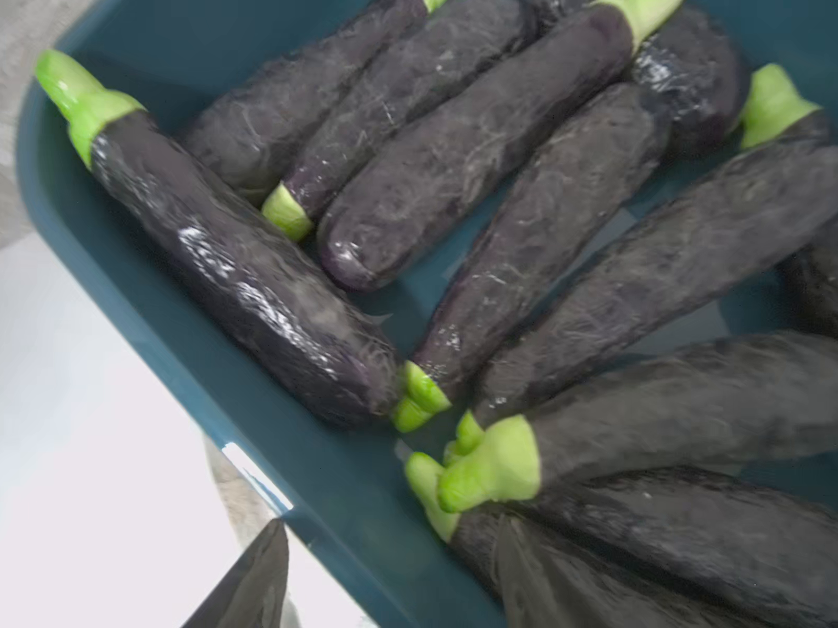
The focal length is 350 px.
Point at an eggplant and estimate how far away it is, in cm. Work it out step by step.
Pixel: (257, 284)
Endpoints: (36, 69), (387, 412)
Size in pixels = sqrt((387 - 36)**2 + (412 - 69)**2) = 491 px
Real size ~ 14.9 cm
Distance from the camera = focal length * real size / size in pixels = 350 * 14.9 / 491 = 10.6 cm
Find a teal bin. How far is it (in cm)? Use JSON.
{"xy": [170, 51], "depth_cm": 13.4}
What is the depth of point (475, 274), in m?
0.125
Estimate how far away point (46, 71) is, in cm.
11.0
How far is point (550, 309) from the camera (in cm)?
12.1
